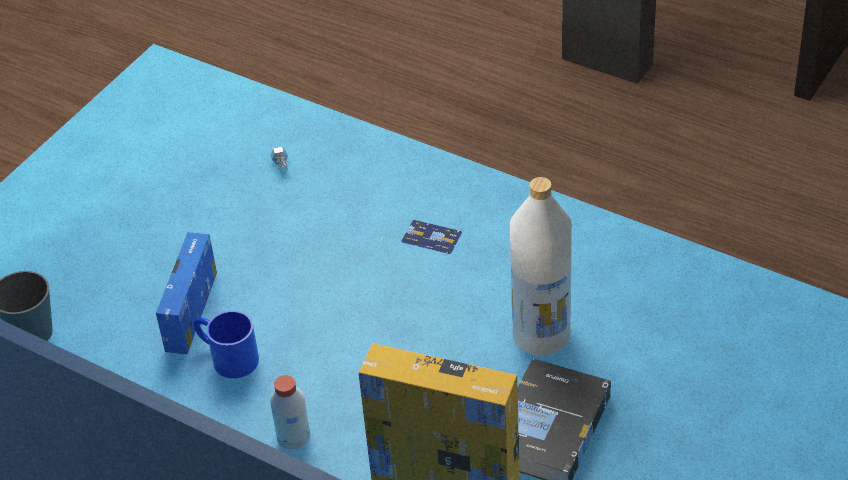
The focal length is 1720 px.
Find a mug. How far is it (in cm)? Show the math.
Location: (230, 343)
Opposite edges: (220, 313), (236, 377)
Size in the image = √((236 - 220)² + (377 - 313)²) = 66 px
Actual size ≈ 9.9 cm
Distance = focal length · actual size / size in the image = 1720 · 9.9 / 66 = 258.0 cm
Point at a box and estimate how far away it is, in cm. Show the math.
Location: (186, 293)
Opposite edges: (165, 351), (207, 234)
Size in the image = √((207 - 165)² + (351 - 234)²) = 124 px
Actual size ≈ 19.4 cm
Distance = focal length · actual size / size in the image = 1720 · 19.4 / 124 = 269.1 cm
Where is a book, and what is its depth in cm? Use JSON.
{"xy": [557, 418], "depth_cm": 244.5}
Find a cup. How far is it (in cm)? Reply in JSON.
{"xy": [26, 303], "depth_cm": 266.3}
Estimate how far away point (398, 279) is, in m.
2.704
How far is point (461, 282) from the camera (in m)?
2.692
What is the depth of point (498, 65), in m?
4.059
